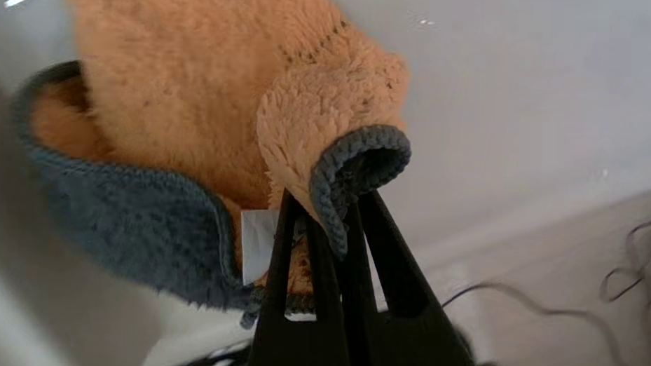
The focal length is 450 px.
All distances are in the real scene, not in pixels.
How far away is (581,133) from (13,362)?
238 mm

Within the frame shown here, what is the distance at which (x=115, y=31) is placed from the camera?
0.473 feet

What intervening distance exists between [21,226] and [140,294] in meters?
0.067

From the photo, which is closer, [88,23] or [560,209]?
[88,23]

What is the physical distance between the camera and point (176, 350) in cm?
21.3

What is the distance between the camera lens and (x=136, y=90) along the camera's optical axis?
15.0 cm

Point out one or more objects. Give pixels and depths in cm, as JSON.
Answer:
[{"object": "towel", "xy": [183, 83], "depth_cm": 15.2}]

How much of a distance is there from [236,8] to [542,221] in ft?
0.517

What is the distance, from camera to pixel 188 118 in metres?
0.155

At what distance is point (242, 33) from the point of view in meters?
0.151

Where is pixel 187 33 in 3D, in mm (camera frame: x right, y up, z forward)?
(-47, 50, 148)

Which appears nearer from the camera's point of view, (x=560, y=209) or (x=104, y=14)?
(x=104, y=14)

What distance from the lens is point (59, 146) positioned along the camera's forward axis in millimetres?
143

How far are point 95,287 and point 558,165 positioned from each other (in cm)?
20.0

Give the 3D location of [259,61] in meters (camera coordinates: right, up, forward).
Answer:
(-0.023, 0.042, 0.154)

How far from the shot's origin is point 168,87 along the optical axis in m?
0.151

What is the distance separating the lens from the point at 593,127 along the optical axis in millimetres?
191
